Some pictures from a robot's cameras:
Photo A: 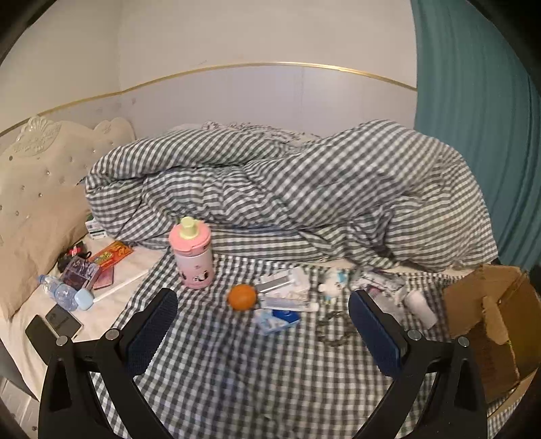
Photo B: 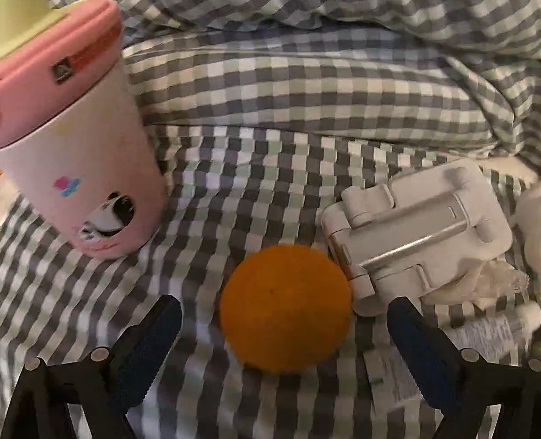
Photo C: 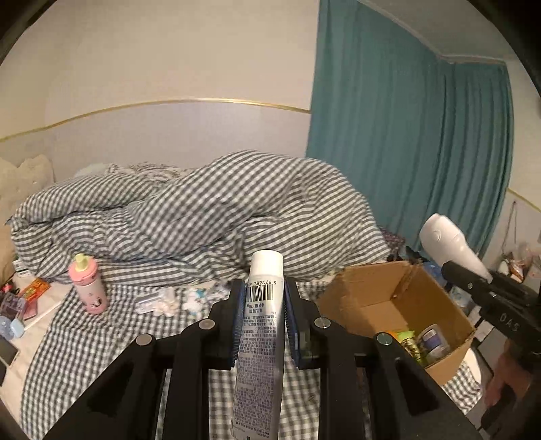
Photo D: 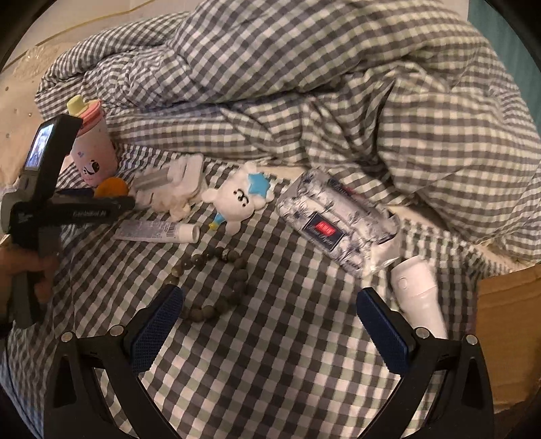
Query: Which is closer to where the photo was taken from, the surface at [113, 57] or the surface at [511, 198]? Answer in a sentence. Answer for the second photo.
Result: Comparing the surface at [113, 57] and the surface at [511, 198], the smaller distance from the camera belongs to the surface at [113, 57].
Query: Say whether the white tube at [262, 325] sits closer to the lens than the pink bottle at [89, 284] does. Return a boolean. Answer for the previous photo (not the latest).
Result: true
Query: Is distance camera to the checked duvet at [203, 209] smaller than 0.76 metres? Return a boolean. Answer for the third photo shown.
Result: true
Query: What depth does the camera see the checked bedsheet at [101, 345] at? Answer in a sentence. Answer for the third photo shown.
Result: The camera sees the checked bedsheet at [101, 345] at a depth of 0.308 metres.
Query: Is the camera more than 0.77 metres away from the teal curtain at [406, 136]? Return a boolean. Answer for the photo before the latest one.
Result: true
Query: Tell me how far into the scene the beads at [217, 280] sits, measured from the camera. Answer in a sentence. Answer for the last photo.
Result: From the lens, the beads at [217, 280] are about 0.185 metres away.
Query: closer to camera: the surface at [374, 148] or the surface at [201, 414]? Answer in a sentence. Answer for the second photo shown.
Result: The nearer to the camera, of the surface at [374, 148] and the surface at [201, 414], is the surface at [201, 414].
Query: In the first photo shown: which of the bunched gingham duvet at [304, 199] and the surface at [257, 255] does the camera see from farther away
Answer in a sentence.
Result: As for the bunched gingham duvet at [304, 199] and the surface at [257, 255], the farther away is the surface at [257, 255].
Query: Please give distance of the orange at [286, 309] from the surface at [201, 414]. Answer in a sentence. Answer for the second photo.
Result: The distance separating the orange at [286, 309] and the surface at [201, 414] is roughly 0.063 metres.
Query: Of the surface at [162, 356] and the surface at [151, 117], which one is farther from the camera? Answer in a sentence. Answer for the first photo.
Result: Of the surface at [151, 117] and the surface at [162, 356], the one farther from the camera is the surface at [151, 117].
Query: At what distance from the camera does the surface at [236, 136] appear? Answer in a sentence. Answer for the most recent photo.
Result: The range from the camera to the surface at [236, 136] is 0.270 metres.
